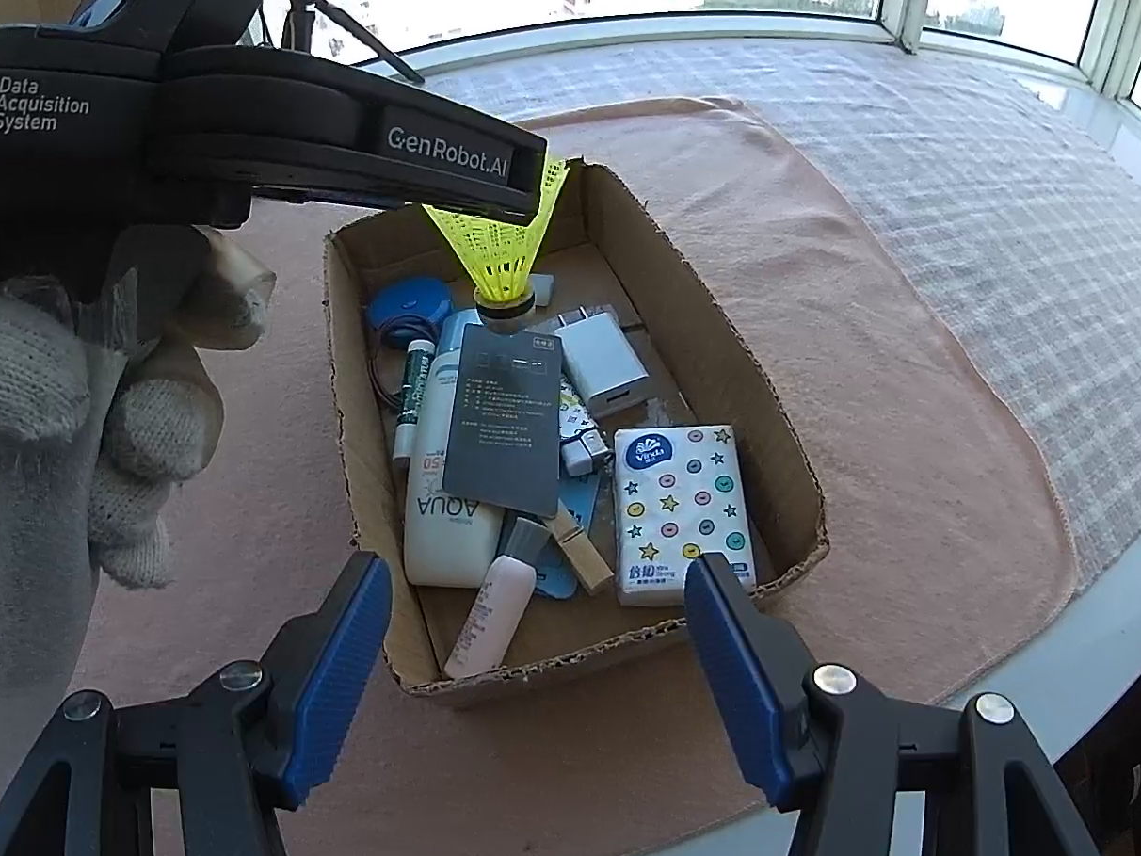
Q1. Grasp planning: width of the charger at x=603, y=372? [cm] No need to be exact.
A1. approximately 4 centimeters

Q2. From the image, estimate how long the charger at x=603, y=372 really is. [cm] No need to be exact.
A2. approximately 5 centimeters

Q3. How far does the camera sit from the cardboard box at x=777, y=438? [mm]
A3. approximately 220 millimeters

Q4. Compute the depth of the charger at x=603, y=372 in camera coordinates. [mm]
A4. approximately 280 millimeters

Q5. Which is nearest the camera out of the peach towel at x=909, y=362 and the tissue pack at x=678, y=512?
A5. the tissue pack

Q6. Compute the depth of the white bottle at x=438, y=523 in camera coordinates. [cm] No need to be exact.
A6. approximately 24 centimeters

